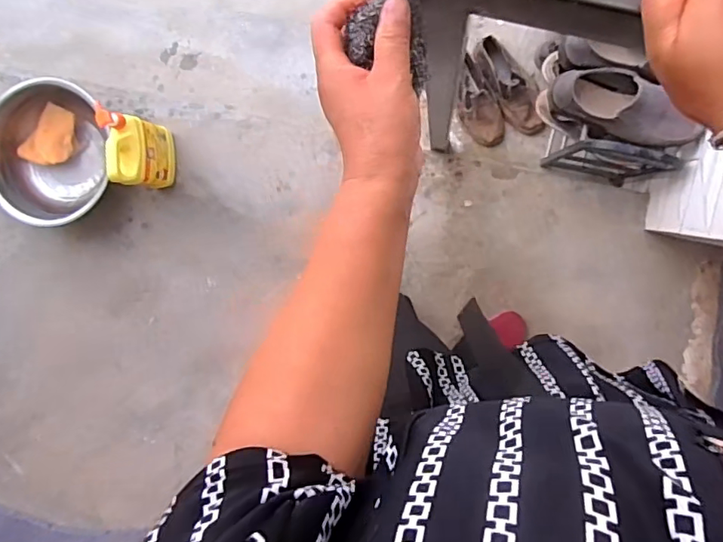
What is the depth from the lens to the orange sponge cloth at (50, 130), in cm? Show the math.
Edge pixels: (70, 110), (34, 164)
Physical size across the line of sight: about 16.0 cm
Size in pixels = sqrt((70 - 34)^2 + (164 - 110)^2) = 65 px
Focal length: about 520 px
Distance from the camera = focal length * physical size / size in pixels = 520 * 16.0 / 65 = 128.0 cm
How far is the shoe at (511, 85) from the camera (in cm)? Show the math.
Edge pixels: (487, 35), (535, 135)
Physical size across the line of sight: about 27.9 cm
Size in pixels = sqrt((535 - 487)^2 + (135 - 35)^2) = 111 px
Distance from the camera = focal length * physical size / size in pixels = 520 * 27.9 / 111 = 130.7 cm
